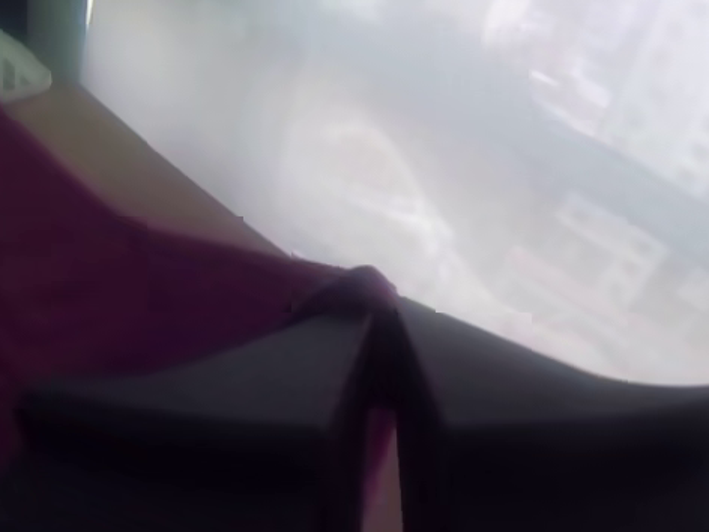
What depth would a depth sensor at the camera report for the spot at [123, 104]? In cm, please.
Around 109.2 centimeters
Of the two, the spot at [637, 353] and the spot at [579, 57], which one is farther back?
The spot at [637, 353]
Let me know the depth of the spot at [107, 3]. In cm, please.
Around 100.0 centimeters
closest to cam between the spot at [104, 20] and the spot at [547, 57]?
The spot at [547, 57]
